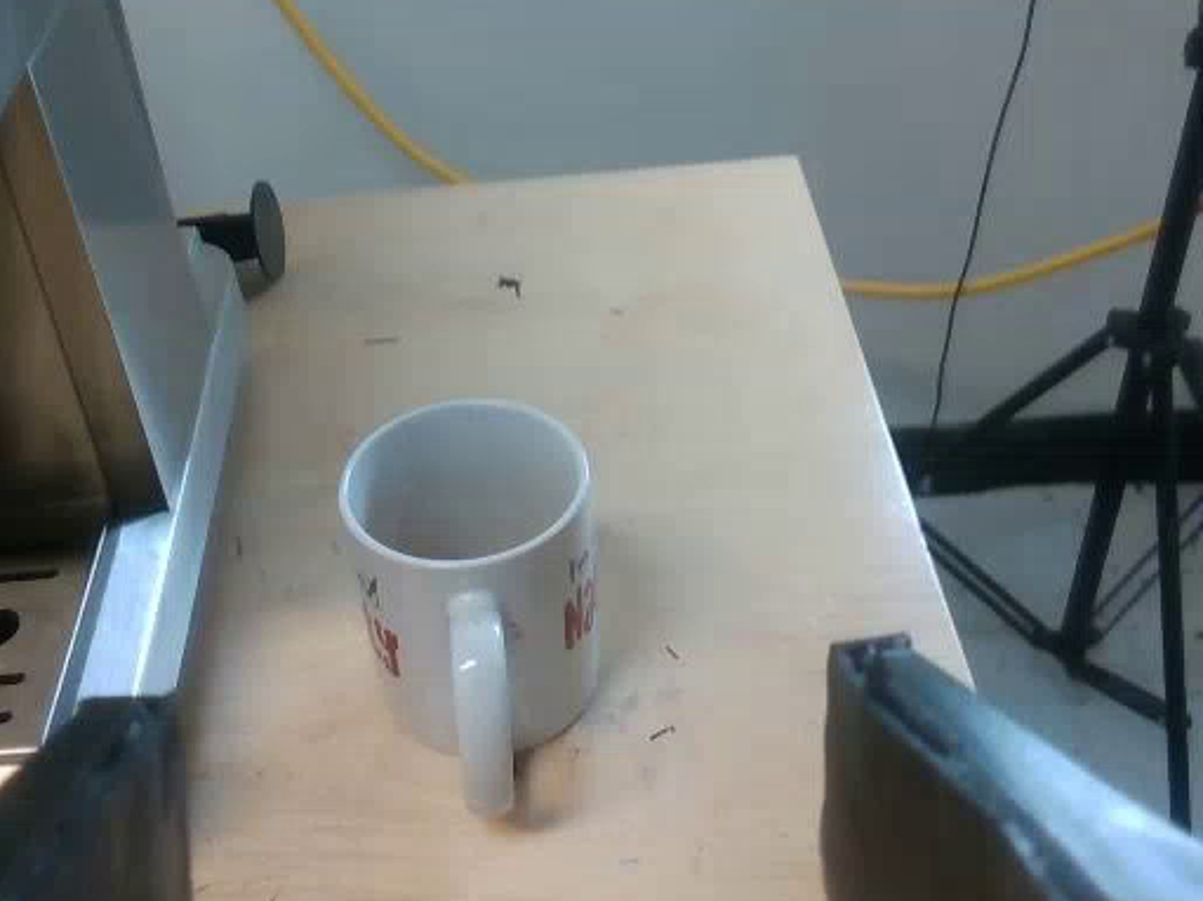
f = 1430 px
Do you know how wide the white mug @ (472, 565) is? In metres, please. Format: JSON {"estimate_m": 0.075}
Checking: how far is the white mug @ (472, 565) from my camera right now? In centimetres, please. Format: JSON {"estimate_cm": 43.0}
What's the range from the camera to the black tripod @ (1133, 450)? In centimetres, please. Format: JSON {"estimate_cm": 127.3}
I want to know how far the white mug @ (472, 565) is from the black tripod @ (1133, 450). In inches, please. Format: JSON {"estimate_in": 40.3}
